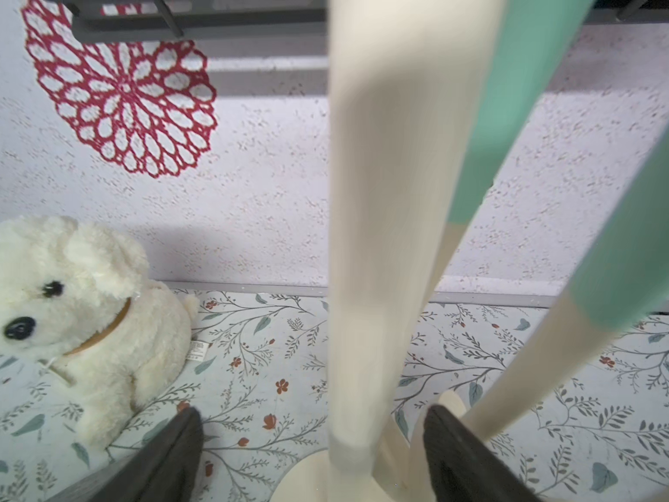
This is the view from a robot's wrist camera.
Query: Quick sanity check: is the plush dog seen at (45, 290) closer than 10 centimeters to the end effector tips? Answer yes or no.
Result: No
